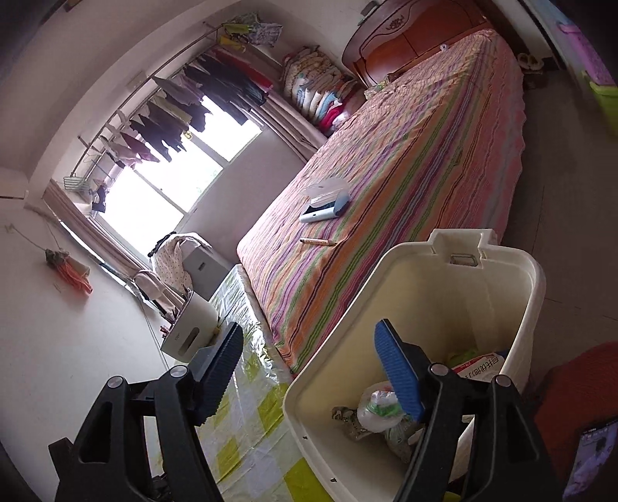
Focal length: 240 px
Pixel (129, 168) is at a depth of 215.8 centimetres.
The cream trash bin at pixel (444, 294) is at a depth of 23.3 centimetres.
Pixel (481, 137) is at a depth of 43.1 centimetres.
